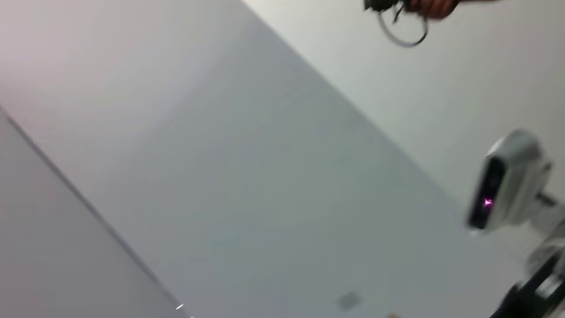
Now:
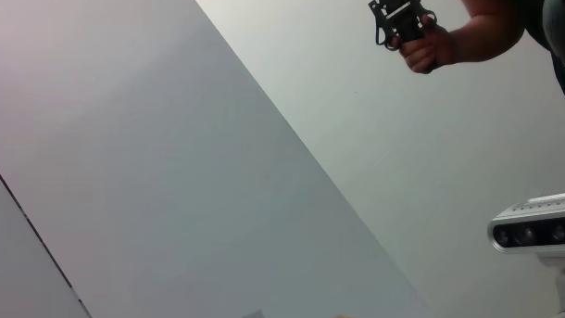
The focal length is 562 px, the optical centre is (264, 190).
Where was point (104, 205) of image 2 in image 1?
[185, 210]
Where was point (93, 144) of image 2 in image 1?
[165, 153]
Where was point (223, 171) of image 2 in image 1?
[295, 160]
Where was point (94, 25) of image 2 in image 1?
[148, 38]
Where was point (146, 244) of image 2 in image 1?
[232, 241]
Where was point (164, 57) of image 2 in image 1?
[220, 57]
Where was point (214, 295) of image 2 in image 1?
[305, 281]
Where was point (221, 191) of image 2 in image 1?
[296, 180]
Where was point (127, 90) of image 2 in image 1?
[189, 96]
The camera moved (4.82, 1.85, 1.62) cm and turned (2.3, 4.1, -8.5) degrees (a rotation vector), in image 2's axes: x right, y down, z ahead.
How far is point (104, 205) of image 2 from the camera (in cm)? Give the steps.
Match in image 1: (185, 210)
Lens distortion: small
Without the rotation = (185, 210) rotated by (-2.3, -4.1, 8.5) degrees = (140, 218)
Shift in x = 140 - 104 = 36 px
Pixels from centre = 140 - 264 = -124 px
Depth = (focal length · move right - pixels from centre · move ahead) / shift = (562 · 4.82 - (-124) · 1.62) / 36 = (2708.84 - (-200.88)) / 36 = 2909.72 / 36 = 80.8 cm
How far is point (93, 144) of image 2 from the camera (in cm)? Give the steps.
Match in image 1: (165, 153)
Lens distortion: small
Without the rotation = (165, 153) rotated by (-2.3, -4.1, 8.5) degrees = (128, 158)
Shift in x = 128 - 93 = 35 px
Pixels from centre = 128 - 264 = -136 px
Depth = (focal length · move right - pixels from centre · move ahead) / shift = (562 · 4.82 - (-136) · 1.62) / 35 = (2708.84 - (-220.32)) / 35 = 2929.16 / 35 = 83.7 cm
